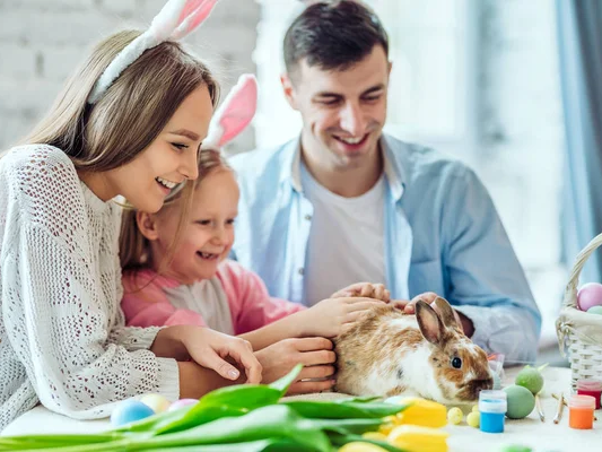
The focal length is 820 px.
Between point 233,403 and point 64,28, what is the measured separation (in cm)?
157

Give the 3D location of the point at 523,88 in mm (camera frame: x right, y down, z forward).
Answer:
(842, -519, 3119)

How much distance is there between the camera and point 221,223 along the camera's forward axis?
171cm

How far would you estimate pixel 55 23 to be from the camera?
214 cm

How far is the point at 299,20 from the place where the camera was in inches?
79.8

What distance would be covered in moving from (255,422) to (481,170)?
102 inches

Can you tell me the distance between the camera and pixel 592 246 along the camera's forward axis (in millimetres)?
1228

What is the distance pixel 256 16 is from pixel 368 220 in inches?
28.7

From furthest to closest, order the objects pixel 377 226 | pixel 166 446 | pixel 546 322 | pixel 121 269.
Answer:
pixel 546 322, pixel 377 226, pixel 121 269, pixel 166 446

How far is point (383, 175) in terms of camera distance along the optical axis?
209 centimetres

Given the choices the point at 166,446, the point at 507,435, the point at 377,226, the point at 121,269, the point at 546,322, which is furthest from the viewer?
the point at 546,322

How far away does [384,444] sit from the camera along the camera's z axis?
2.63ft

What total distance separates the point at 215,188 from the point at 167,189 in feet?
0.83

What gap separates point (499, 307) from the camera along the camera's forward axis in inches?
72.1

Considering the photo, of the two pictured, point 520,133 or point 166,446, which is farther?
point 520,133

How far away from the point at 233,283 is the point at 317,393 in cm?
61

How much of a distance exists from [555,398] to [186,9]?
87 cm

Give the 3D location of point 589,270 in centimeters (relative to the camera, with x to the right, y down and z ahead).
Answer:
(100, 16, 287)

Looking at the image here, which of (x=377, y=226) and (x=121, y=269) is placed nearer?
(x=121, y=269)

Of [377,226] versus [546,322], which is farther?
[546,322]

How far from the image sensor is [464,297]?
6.47 feet

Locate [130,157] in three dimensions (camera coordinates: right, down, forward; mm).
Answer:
(-282, -113, 1354)

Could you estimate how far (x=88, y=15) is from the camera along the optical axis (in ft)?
7.12
